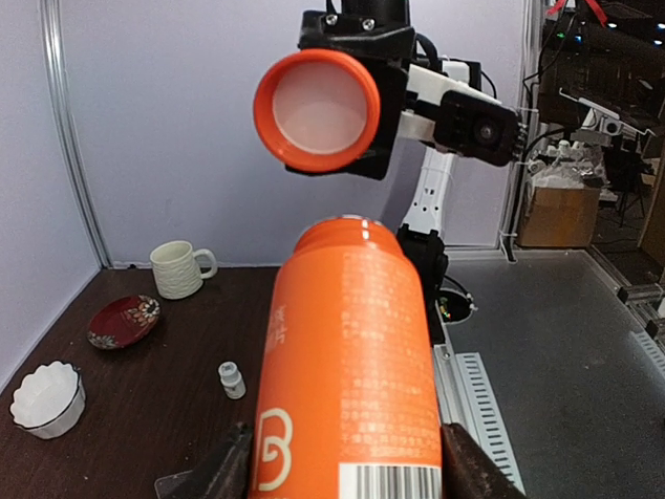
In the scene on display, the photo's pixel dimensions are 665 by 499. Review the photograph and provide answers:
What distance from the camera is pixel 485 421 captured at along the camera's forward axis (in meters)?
0.389

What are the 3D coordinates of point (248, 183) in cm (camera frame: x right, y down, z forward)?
(-17.9, -13.9, 73.0)

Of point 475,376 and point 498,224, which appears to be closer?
point 475,376

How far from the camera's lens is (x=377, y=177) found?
0.216 m

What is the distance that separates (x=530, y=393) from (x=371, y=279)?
0.460 meters

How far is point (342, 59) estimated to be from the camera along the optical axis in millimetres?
120

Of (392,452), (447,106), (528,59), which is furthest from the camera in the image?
(528,59)

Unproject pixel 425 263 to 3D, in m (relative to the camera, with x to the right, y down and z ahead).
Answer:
(0.135, 0.020, 0.502)

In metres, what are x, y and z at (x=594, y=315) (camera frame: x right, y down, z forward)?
(0.501, 0.122, 0.541)

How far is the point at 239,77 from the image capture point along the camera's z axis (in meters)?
0.624

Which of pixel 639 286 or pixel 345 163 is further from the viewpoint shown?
pixel 639 286

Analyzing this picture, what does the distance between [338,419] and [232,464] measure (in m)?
0.029

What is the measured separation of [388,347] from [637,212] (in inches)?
164.51

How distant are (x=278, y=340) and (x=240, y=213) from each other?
0.704m

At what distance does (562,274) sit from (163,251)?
2.812 feet

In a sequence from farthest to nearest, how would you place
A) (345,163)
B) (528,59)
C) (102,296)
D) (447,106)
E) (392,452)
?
(102,296) > (528,59) > (447,106) > (345,163) > (392,452)

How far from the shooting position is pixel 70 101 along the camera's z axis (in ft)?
2.100

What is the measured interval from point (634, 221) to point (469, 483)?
387.8cm

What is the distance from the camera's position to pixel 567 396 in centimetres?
39.8

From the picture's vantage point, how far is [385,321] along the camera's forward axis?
0.090 metres

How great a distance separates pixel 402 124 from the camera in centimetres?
22.4

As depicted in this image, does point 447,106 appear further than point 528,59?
No

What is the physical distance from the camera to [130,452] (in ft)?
1.184
